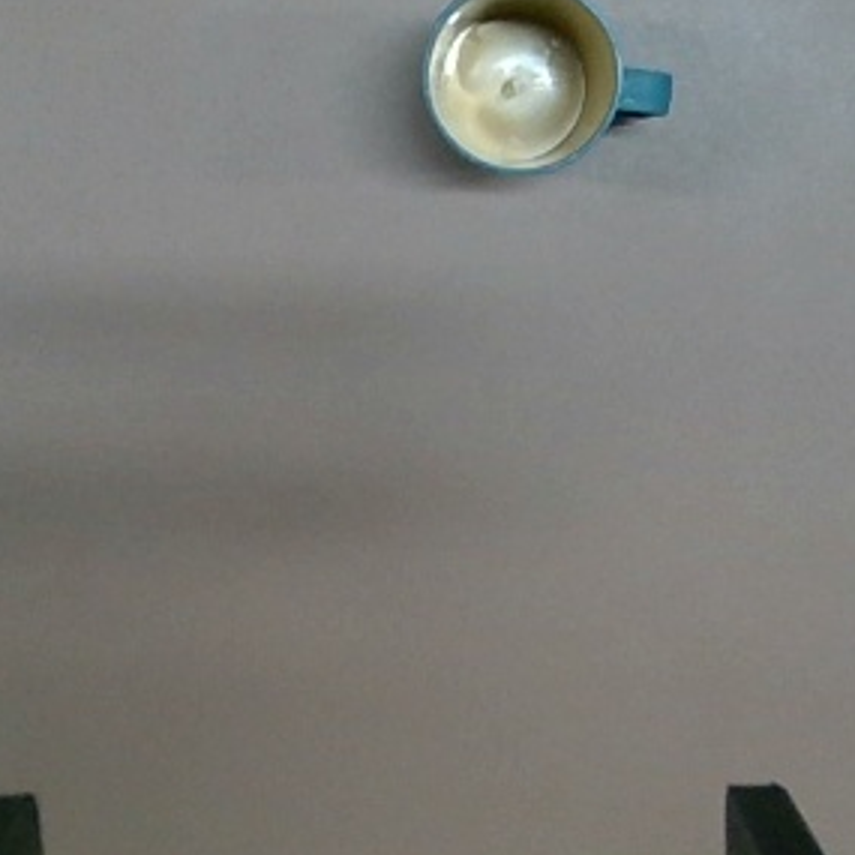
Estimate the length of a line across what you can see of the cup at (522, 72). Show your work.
Real span: about 8.8 cm
Opposite edges: (433, 117), (607, 30)
Span in pixels = sqrt((607 - 433)^2 + (117 - 30)^2) = 195 px
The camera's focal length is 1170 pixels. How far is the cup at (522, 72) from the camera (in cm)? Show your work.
Depth = focal length * real span / span in pixels = 1170 * 8.8 / 195 = 52.8 cm
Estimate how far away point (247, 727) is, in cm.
64.0
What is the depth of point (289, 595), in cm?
62.5
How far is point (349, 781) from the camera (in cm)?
64.6
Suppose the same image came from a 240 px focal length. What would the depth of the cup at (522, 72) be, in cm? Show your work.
Depth = focal length * real span / span in pixels = 240 * 8.8 / 195 = 10.8 cm
